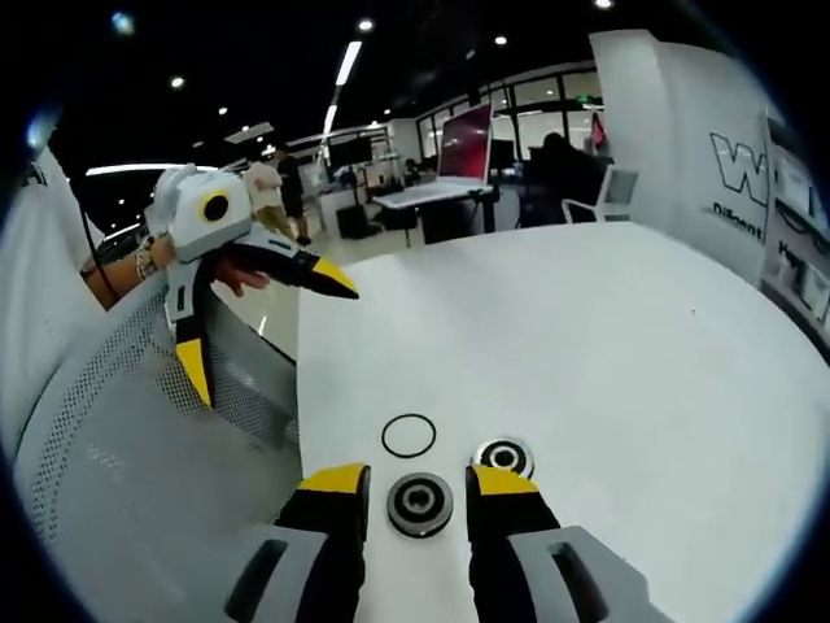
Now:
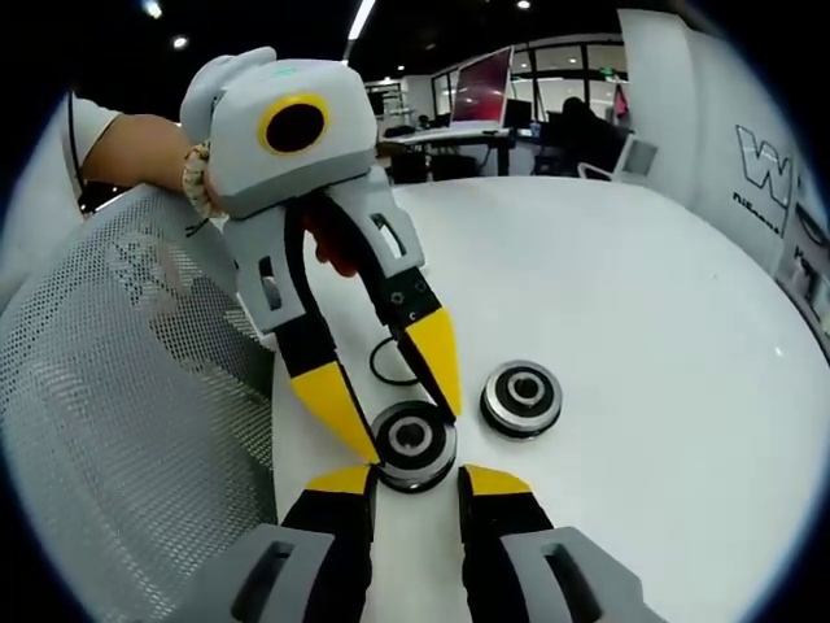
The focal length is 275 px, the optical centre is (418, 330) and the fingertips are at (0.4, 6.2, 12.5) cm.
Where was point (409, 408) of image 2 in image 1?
[417, 478]
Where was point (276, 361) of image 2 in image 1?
[293, 420]
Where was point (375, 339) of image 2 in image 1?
[385, 418]
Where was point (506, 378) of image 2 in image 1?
[489, 451]
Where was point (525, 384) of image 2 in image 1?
[503, 456]
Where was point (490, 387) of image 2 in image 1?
[476, 458]
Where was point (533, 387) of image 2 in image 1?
[509, 458]
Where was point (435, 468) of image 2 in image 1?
[438, 522]
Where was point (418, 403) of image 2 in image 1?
[424, 474]
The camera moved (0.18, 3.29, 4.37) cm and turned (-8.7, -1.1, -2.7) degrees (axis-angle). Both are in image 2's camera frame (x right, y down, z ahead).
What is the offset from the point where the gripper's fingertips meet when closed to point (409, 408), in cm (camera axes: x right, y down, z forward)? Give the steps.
Match in image 1: (417, 478)
Lens distortion: too large to triangulate
Estimated depth ≈ 13.1 cm
Right of the camera = (x - centre x) × depth / focal length = (409 - 418) × 13.1 / 275 = -0.4 cm
Down from the camera = (y - centre y) × depth / focal length = (408 - 330) × 13.1 / 275 = 3.7 cm
From the fingertips = (right, down, depth) - fingertips = (-0.4, 3.7, 13.1) - (0.4, 6.2, 12.5) = (-0.8, -2.5, 0.6) cm
Would closing now pinch that exact spot? no
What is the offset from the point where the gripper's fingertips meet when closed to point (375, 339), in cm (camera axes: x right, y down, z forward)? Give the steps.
Match in image 1: (385, 418)
Lens distortion: too large to triangulate
Estimated depth ≈ 19.3 cm
Right of the camera = (x - centre x) × depth / focal length = (375 - 418) × 19.3 / 275 = -3.0 cm
Down from the camera = (y - centre y) × depth / focal length = (339 - 330) × 19.3 / 275 = 0.6 cm
From the fingertips = (right, down, depth) - fingertips = (-3.0, 0.6, 19.3) - (0.4, 6.2, 12.5) = (-3.4, -5.6, 6.8) cm
Would closing now pinch that exact spot? no
